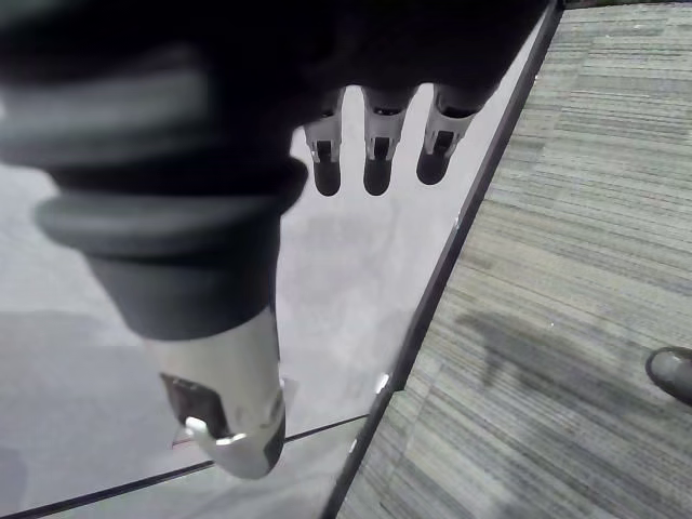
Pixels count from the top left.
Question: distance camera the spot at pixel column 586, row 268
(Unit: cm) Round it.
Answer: 53 cm

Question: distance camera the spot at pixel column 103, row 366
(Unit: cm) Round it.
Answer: 27 cm

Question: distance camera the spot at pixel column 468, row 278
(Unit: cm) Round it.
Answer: 64 cm

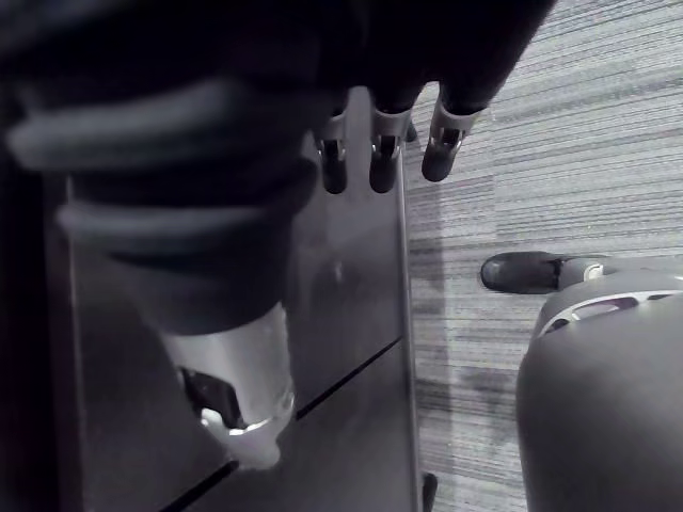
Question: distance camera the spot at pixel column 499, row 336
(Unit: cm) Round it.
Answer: 55 cm

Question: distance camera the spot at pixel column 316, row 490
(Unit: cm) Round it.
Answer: 17 cm

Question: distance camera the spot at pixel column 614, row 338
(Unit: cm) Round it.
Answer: 13 cm

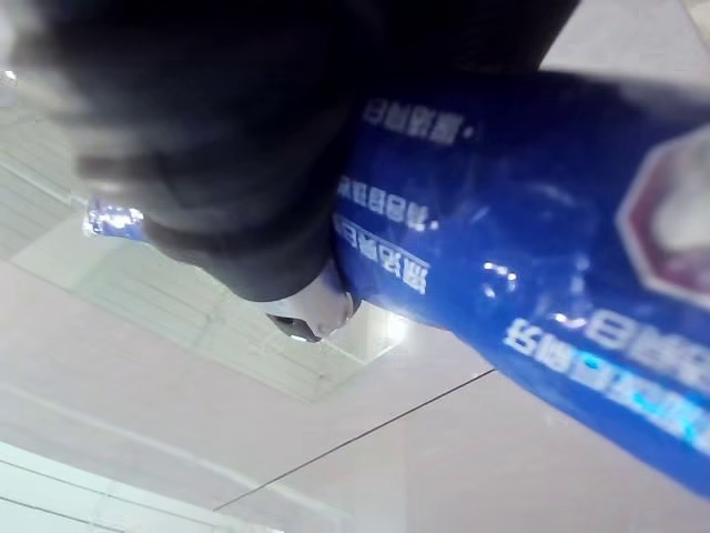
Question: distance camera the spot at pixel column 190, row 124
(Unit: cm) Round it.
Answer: 5 cm

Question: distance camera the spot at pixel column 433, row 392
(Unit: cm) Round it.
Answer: 50 cm

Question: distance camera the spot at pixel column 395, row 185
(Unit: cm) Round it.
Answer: 7 cm

